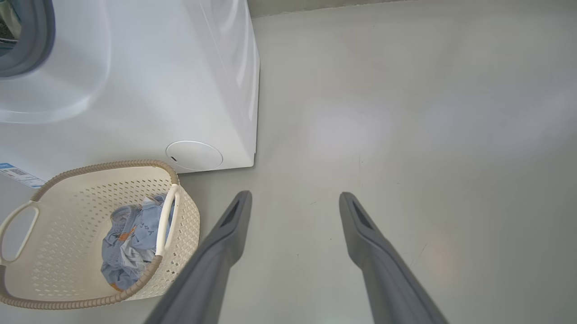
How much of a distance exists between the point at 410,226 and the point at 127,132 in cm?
51.4

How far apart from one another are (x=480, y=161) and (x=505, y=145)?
0.078 meters

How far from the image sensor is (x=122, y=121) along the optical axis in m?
0.345

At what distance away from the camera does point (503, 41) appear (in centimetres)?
63.7

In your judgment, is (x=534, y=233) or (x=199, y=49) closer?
(x=199, y=49)

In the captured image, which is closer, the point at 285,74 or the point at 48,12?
the point at 48,12

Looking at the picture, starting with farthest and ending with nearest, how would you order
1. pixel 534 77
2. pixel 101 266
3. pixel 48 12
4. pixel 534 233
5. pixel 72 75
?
pixel 534 77 → pixel 101 266 → pixel 534 233 → pixel 72 75 → pixel 48 12

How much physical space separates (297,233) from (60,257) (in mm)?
420

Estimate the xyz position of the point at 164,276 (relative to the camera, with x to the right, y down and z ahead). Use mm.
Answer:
(-170, 159, 305)

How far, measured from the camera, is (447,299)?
0.332m

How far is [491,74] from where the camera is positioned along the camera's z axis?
1.865 ft

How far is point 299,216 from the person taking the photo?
16.81 inches

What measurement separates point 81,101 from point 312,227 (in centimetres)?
41.9

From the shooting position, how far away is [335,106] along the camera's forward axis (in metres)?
0.567

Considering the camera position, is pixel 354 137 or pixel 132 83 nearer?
pixel 132 83

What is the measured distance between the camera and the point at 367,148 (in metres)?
0.490

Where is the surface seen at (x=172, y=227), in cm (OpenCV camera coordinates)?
(-16.2, 9.4, 31.3)

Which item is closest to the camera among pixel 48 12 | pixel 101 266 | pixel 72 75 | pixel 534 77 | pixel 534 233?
pixel 48 12

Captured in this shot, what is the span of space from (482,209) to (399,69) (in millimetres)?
415

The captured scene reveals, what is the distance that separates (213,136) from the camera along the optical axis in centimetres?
38.5

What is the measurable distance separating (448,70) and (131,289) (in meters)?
0.811

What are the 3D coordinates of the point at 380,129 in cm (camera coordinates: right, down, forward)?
(21.4, -7.5, 51.4)

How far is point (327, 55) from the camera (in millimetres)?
688
